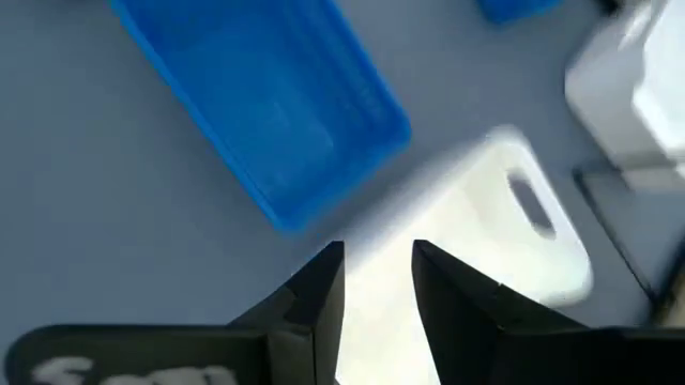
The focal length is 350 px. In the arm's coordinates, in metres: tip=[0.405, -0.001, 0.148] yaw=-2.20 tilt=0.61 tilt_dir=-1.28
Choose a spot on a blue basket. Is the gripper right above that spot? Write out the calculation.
Blue basket: at (260, 60)
Where the gripper would land: (276, 241)
Gap right in the picture ~ -0.016 m
Gap up in the picture ~ 0.133 m
Picture right, in the arm's axes = (cos(yaw), sin(yaw)) = (cos(-2.20), sin(-2.20)) = (-0.589, -0.808)
Picture up, in the arm's axes = (-sin(yaw), cos(yaw)) = (0.808, -0.589)
Move = gap right * picture right + gap up * picture up = -0.016 * (-0.589, -0.808) + 0.133 * (0.808, -0.589) = (0.117, -0.065) m
New position = tip + move = (0.405, -0.001) + (0.117, -0.065) = (0.522, -0.066) m
Length of the move = sqrt(0.117**2 + (-0.065)**2) = 0.134 m
Lined up (within 0.02 m)? 0.134 >= 0.02, so no
